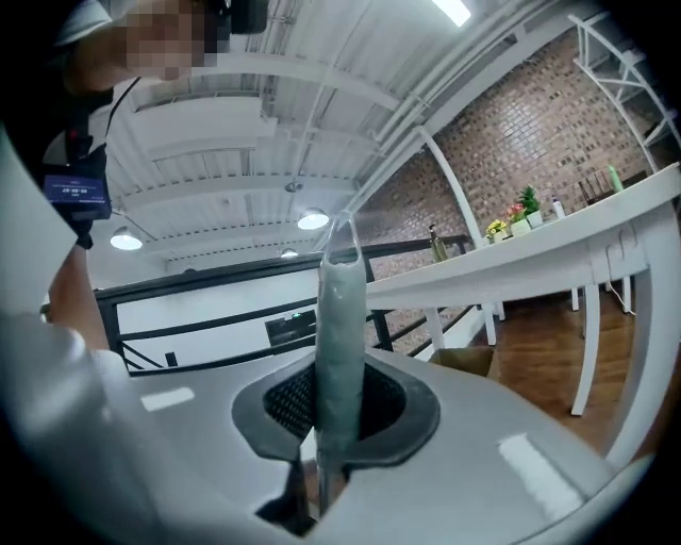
The estimated depth of the point at (424,228) from the camera is 205 centimeters.
The estimated depth of the point at (449,238) from the camera is 142 centimeters.
The estimated depth of the point at (411,276) from the camera is 23 centimeters.
The estimated depth of the point at (436,146) from the camera is 149 centimeters.
The estimated depth of the point at (399,153) from the camera is 205 centimeters.
